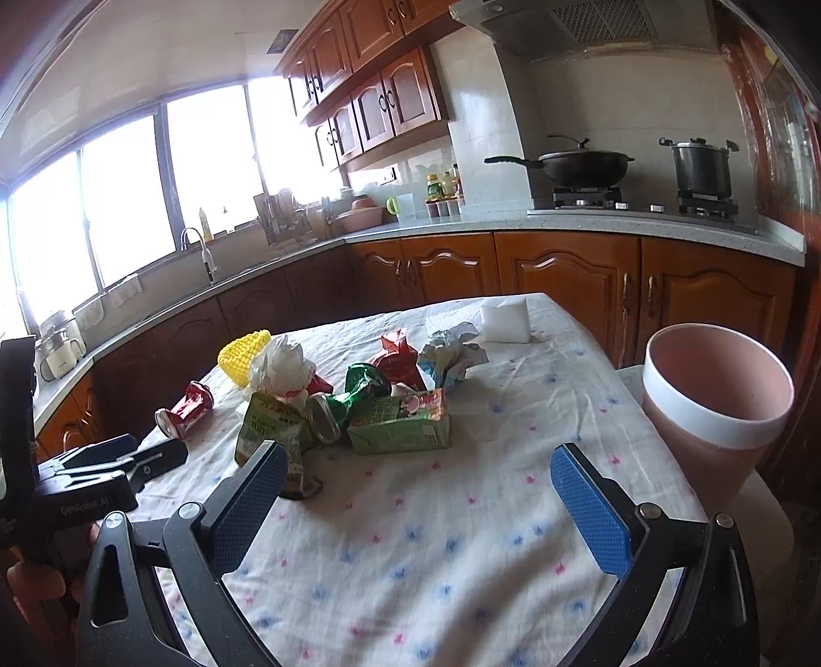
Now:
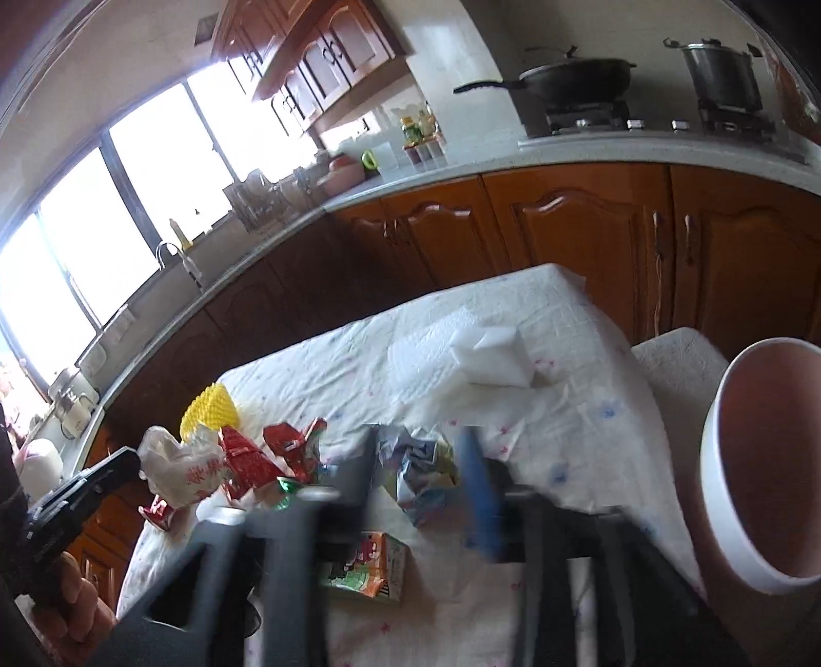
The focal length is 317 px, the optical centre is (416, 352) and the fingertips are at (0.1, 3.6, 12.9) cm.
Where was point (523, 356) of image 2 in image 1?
[527, 317]
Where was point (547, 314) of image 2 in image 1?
[539, 311]
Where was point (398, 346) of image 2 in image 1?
[434, 317]
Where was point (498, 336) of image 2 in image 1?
[514, 300]
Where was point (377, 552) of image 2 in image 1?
[438, 398]
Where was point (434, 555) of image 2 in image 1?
[470, 417]
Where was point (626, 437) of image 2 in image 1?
[591, 363]
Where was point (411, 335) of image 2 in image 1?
[442, 314]
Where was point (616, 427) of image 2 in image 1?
[584, 359]
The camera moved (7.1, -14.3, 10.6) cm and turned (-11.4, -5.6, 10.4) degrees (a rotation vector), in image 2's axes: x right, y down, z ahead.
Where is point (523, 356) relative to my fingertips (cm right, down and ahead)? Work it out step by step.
In image 1: (527, 317)
Lens distortion: small
With the camera's turn undone = (527, 317) rotated by (11.4, 5.6, -10.4) degrees = (555, 224)
Shift in y = 224 − 356 = -132 px
Pixels from centre = 224 − 352 = -128 px
Depth = (focal length × move down − pixels from centre × move ahead) ÷ shift = (317 × (-14.3) − (-128) × 10.6) ÷ (-132) = (-4533.1 − (-1356.8)) ÷ (-132) = -3176.3 ÷ (-132) = 24.1 cm
Right of the camera ≈ 8.4 cm
Down from the camera ≈ 0.3 cm
From the fingertips = (right, down, depth) − fingertips = (8.4, 0.3, 24.1) − (0.1, 3.6, 12.9) = (8.3, -3.3, 11.2) cm
Between the fingers? no
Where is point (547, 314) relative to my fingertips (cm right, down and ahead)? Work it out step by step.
In image 1: (539, 311)
Lens distortion: small
With the camera's turn undone = (539, 311) rotated by (11.4, 5.6, -10.4) degrees = (568, 214)
Shift in y = 214 − 314 = -100 px
Pixels from centre = 214 − 352 = -138 px
Depth = (focal length × move down − pixels from centre × move ahead) ÷ shift = (317 × (-14.3) − (-138) × 10.6) ÷ (-100) = (-4533.1 − (-1462.8)) ÷ (-100) = -3070.3 ÷ (-100) = 30.7 cm
Right of the camera ≈ 13.6 cm
Down from the camera ≈ -3.9 cm
From the fingertips = (right, down, depth) − fingertips = (13.6, -3.9, 30.7) − (0.1, 3.6, 12.9) = (13.5, -7.5, 17.8) cm
Between the fingers? no
